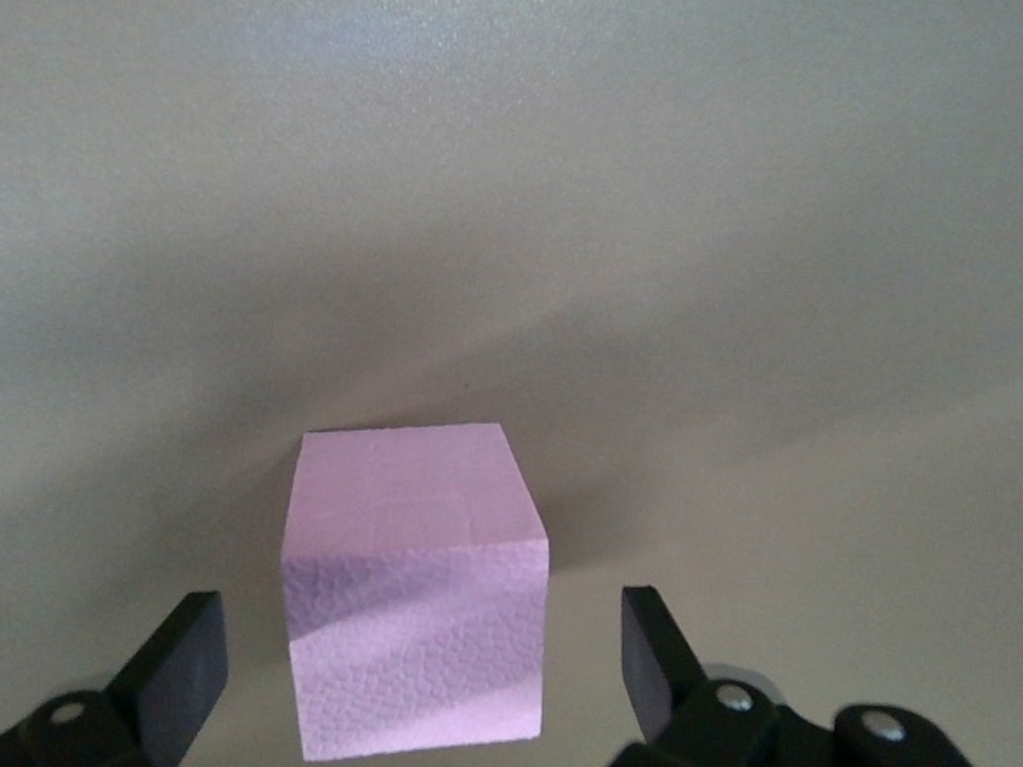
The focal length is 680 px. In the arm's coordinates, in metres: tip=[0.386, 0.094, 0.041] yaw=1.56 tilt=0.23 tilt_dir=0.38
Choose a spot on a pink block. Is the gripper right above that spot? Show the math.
Pink block: at (413, 610)
Going straight down, the gripper lands at: (424, 597)
Offset right in the image ~ -0.002 m
Offset up in the image ~ 0.008 m
Image right, in the arm's axes = (cos(yaw), sin(yaw)) = (cos(1.56), sin(1.56)) = (0.011, 1.000)
Image up, in the arm's axes = (-sin(yaw), cos(yaw)) = (-1.000, 0.011)
Move = offset right * image right + offset up * image up = -0.002 * (0.011, 1.000) + 0.008 * (-1.000, 0.011) = (-0.008, -0.002) m
New position = tip + move = (0.386, 0.094) + (-0.008, -0.002) = (0.378, 0.092) m
Length of the move = sqrt((-0.008)**2 + (-0.002)**2) = 0.008 m
Lined up (within 0.02 m)? 0.008 < 0.02, so yes
